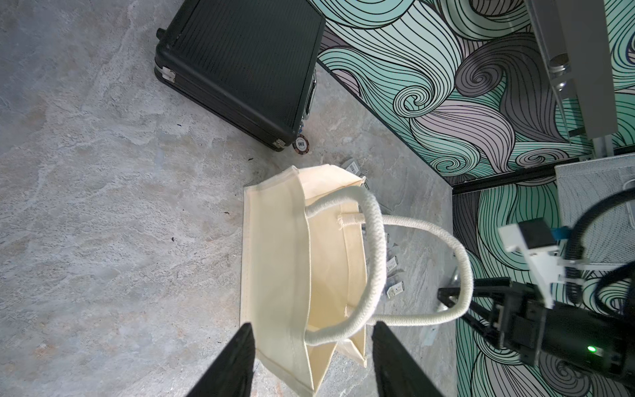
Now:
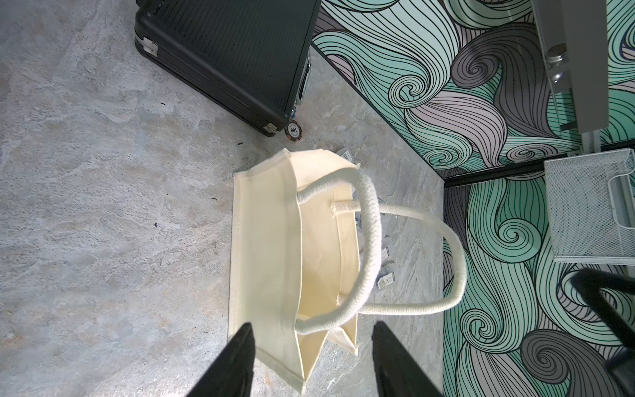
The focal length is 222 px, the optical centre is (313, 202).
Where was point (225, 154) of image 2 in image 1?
[236, 170]
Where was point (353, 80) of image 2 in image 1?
[358, 93]
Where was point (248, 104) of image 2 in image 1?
[258, 122]
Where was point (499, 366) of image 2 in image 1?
[516, 377]
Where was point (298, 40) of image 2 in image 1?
[304, 59]
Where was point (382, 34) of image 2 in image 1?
[385, 48]
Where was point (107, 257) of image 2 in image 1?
[129, 271]
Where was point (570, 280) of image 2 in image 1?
[587, 288]
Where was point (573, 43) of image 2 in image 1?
[575, 53]
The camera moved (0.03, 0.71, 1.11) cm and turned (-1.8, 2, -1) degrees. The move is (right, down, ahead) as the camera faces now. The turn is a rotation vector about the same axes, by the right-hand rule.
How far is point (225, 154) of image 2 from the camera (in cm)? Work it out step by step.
In image 1: (236, 170)
Lens distortion: small
With the camera's turn undone = (236, 170) rotated by (1.8, -2, 1) degrees = (227, 161)
Shift in y = 161 - 154 = 7 px, too small to triangulate
Depth ~ 34.2 cm
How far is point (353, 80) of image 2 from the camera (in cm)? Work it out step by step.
In image 1: (358, 93)
Lens distortion: small, but non-square pixels can throw off triangulation
Depth ~ 62.1 cm
